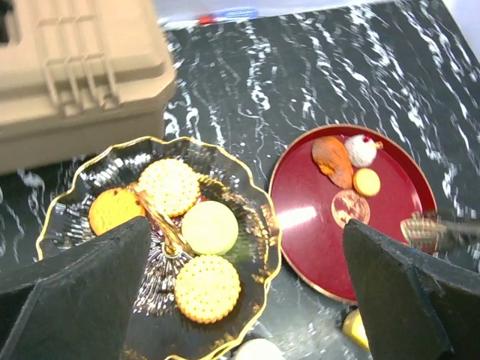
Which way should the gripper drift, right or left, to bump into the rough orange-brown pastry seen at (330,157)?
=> Right
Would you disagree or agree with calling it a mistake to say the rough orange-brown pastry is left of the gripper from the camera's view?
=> Agree
